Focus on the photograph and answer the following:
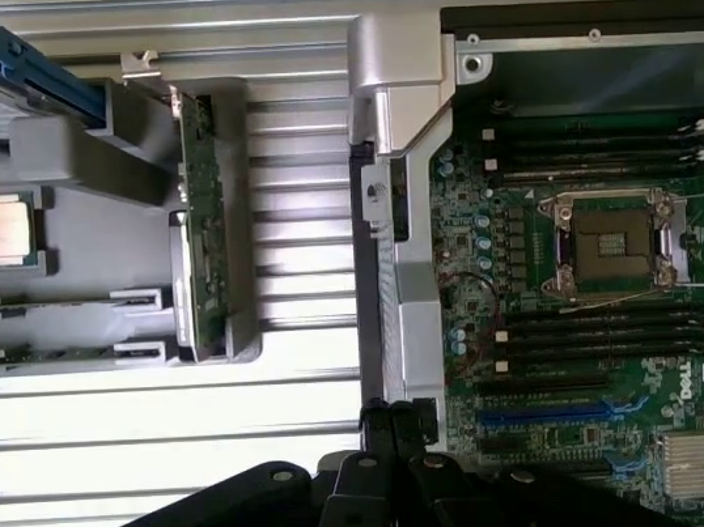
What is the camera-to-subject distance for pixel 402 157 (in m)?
0.23

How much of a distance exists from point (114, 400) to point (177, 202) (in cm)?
15.5

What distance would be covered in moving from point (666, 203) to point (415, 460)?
1.087ft

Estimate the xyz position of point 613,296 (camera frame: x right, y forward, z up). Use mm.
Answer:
(184, 361, -23)

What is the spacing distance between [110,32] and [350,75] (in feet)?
0.83

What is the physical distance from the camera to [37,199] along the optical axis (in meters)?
0.35

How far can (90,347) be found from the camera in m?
0.36

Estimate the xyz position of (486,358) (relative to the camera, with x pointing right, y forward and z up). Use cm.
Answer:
(9.4, 36.2, -6.7)

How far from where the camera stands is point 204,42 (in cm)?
37.8

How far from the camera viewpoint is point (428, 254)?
8.91 inches

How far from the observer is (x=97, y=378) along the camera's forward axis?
0.38 metres

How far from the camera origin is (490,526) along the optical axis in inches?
3.19

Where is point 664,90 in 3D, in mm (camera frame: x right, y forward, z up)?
(188, 308, 104)

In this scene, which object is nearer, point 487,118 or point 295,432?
point 487,118

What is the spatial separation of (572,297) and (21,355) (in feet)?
1.28

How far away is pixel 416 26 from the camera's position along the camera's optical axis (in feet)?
0.69

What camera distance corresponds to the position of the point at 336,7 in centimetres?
37.7

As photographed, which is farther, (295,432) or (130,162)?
(295,432)

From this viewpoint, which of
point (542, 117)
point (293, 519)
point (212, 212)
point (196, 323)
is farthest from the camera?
point (542, 117)

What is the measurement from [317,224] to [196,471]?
0.670ft

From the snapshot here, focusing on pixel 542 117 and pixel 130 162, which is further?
pixel 542 117

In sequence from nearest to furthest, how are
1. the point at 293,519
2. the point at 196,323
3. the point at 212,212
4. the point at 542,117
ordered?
the point at 293,519 < the point at 196,323 < the point at 212,212 < the point at 542,117

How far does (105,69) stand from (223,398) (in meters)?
0.26
